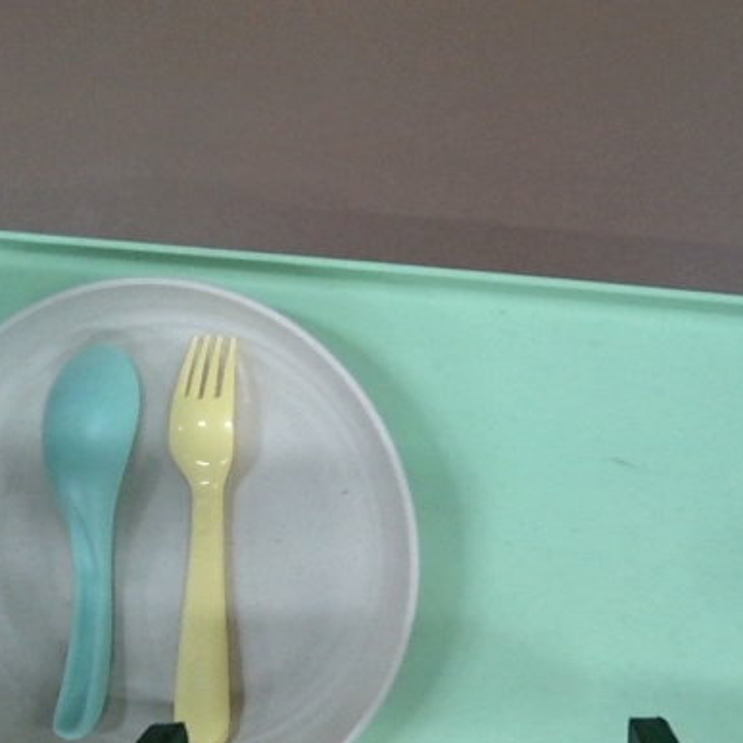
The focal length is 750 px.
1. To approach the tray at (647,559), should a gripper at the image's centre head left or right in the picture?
Right.
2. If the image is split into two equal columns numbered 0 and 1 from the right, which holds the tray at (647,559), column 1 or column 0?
Column 0.
